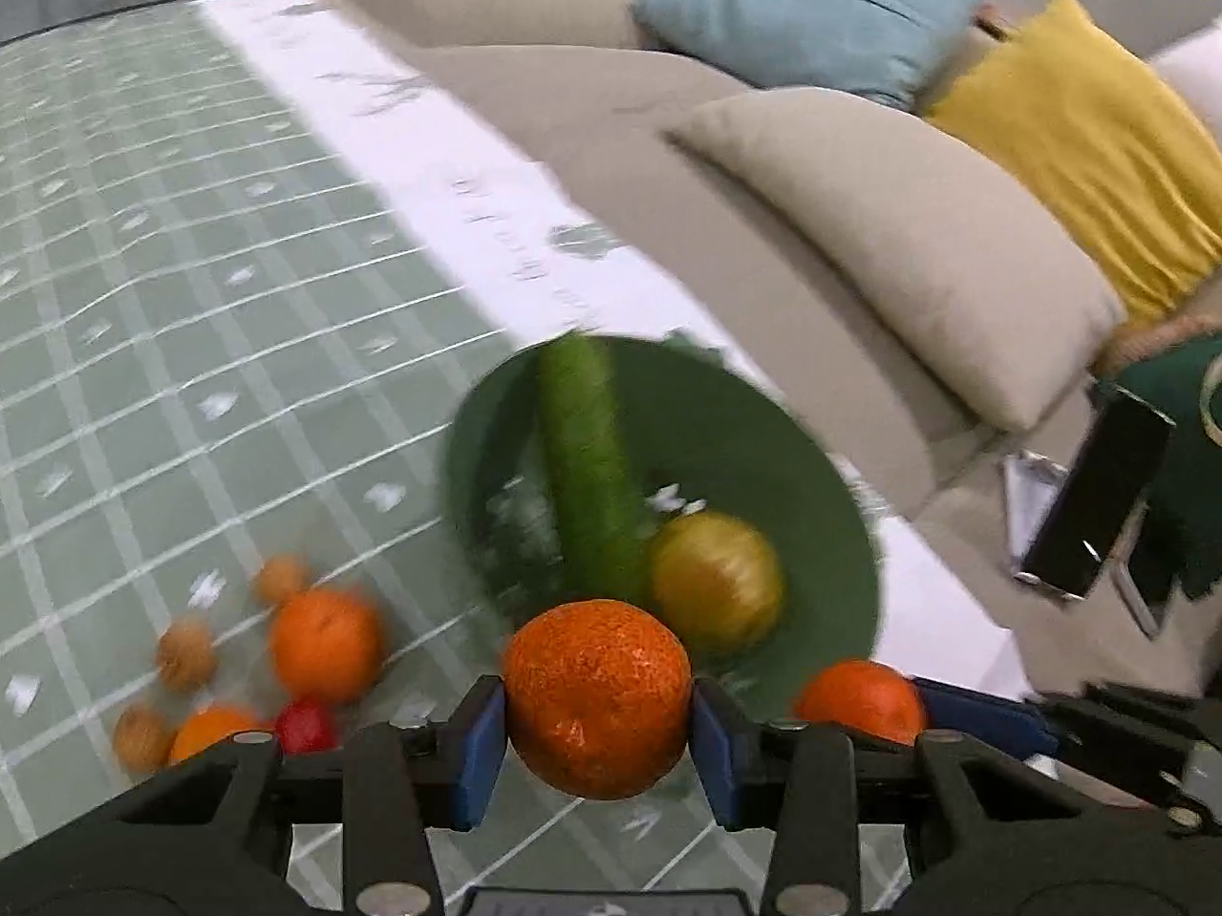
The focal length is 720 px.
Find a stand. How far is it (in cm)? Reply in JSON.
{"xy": [1094, 495], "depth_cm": 42.4}
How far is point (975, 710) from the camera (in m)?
0.189
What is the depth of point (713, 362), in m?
0.338
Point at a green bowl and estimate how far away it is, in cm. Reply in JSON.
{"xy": [755, 461], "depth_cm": 35.2}
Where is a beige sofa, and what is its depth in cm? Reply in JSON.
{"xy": [697, 203], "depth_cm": 58.5}
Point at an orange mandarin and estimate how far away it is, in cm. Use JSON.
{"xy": [597, 700], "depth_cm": 13.5}
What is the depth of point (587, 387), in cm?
29.3
